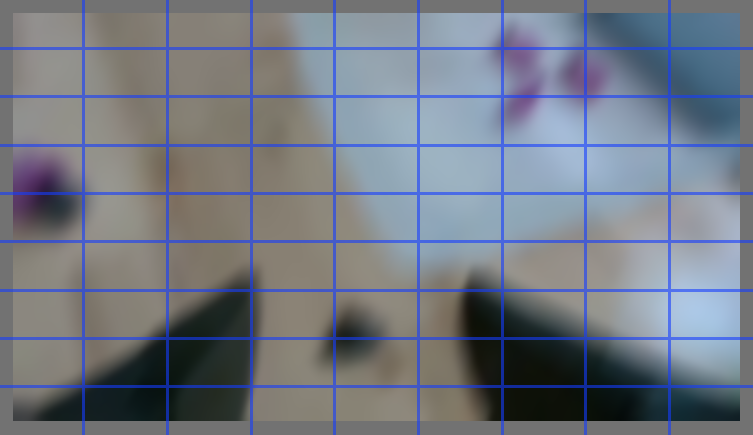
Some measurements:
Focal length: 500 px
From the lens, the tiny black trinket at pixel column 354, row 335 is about 0.238 meters away.
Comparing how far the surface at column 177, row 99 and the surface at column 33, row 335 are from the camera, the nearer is the surface at column 33, row 335.
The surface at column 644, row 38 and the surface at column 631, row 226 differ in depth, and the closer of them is the surface at column 631, row 226.
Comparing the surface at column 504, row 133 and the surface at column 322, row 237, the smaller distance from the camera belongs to the surface at column 322, row 237.
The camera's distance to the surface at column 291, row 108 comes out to 0.311 meters.
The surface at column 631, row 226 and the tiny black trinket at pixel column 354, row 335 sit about 0.180 meters from each other.
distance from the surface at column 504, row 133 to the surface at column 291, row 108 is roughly 0.137 meters
